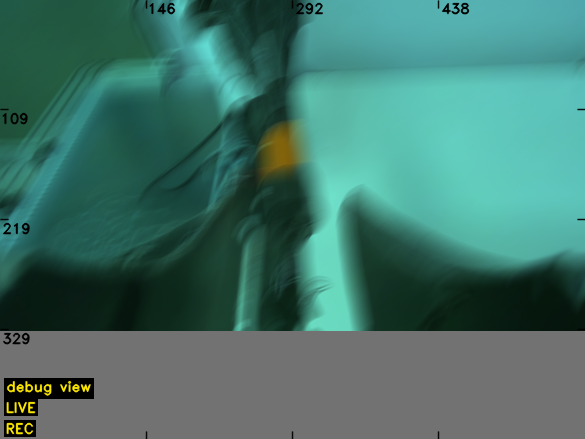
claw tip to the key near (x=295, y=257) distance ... 3.9cm.
